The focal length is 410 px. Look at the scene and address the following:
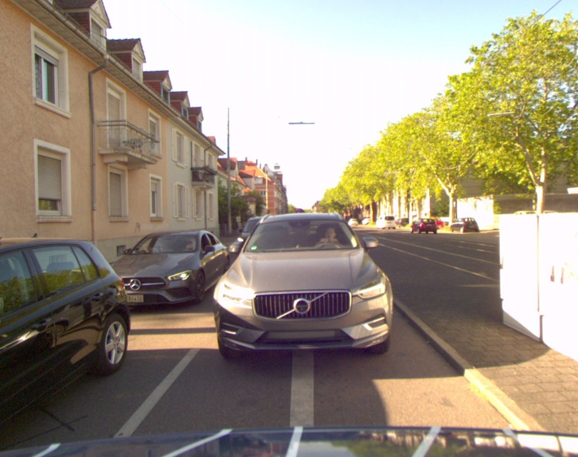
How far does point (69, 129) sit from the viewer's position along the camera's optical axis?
12876mm

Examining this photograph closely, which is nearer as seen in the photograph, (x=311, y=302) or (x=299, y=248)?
(x=311, y=302)

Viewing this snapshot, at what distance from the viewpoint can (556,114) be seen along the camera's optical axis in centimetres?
2803

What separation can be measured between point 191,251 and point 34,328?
20.2ft

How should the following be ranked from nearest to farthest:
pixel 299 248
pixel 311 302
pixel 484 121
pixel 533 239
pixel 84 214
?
pixel 311 302 < pixel 533 239 < pixel 299 248 < pixel 84 214 < pixel 484 121

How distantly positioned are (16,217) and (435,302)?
1024 cm

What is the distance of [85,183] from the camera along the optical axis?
13832 millimetres

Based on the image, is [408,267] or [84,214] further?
[84,214]

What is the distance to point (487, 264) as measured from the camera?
489 inches

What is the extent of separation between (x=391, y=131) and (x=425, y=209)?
18109 millimetres

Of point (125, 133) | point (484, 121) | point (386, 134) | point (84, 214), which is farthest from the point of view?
point (386, 134)

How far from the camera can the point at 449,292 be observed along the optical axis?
26.4 ft

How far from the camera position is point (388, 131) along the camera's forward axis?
59.8m

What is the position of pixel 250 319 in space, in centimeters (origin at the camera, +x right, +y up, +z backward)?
(-35, -85, -385)

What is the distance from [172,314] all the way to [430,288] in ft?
17.5

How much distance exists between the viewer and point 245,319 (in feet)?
12.8

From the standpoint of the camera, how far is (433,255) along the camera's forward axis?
1574 cm

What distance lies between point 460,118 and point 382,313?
26158mm

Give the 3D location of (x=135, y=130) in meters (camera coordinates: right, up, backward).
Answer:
(-5.66, 3.60, -15.12)

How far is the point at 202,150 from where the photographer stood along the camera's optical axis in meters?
29.4

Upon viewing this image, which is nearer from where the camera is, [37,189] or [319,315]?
[319,315]

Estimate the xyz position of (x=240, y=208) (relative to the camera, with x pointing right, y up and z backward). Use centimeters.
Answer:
(-459, 192, -3862)

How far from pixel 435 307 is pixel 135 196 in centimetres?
1446
